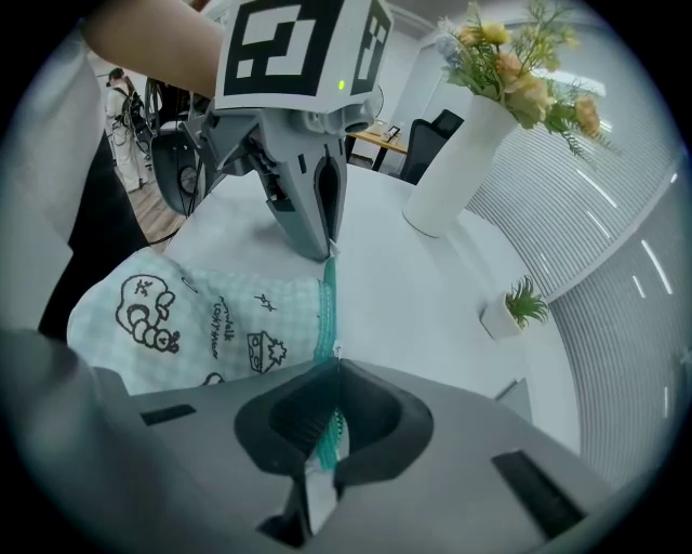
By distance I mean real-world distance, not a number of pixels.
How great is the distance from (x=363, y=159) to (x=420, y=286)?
333.4 centimetres

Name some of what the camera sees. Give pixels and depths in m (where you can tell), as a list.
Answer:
- potted plant (522, 303)
- zip (328, 307): 0.119 m
- pouch (199, 315): 0.076 m

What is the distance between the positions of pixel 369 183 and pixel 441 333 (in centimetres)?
33.5

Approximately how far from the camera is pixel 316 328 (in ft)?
0.346

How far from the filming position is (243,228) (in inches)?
6.55

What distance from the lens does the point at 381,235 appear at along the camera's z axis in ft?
0.748

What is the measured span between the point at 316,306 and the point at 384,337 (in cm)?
7.0

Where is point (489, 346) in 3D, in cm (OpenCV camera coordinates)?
(19.4, 8.9, 16.8)

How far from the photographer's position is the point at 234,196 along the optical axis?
19.6 cm

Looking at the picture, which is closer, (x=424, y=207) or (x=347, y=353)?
(x=347, y=353)

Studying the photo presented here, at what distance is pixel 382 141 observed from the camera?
1.012 metres

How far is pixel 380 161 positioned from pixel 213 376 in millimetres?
1939

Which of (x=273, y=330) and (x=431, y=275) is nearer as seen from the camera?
(x=273, y=330)

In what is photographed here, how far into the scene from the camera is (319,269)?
163 mm

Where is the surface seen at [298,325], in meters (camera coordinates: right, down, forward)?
(-0.030, 0.029, 0.101)

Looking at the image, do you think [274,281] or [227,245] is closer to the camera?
[274,281]

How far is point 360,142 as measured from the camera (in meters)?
2.380

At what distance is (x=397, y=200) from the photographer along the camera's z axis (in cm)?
32.3
